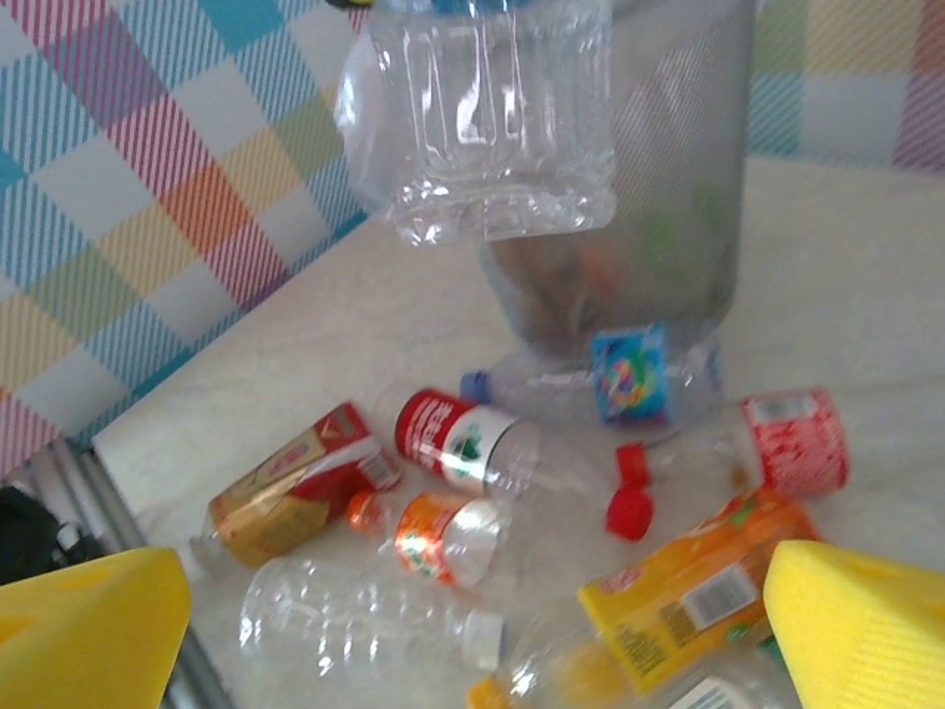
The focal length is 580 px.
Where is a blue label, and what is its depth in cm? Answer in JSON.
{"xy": [631, 384], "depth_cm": 38.8}
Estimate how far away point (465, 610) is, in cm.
37.9
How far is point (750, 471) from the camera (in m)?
0.34
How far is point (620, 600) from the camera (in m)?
0.29
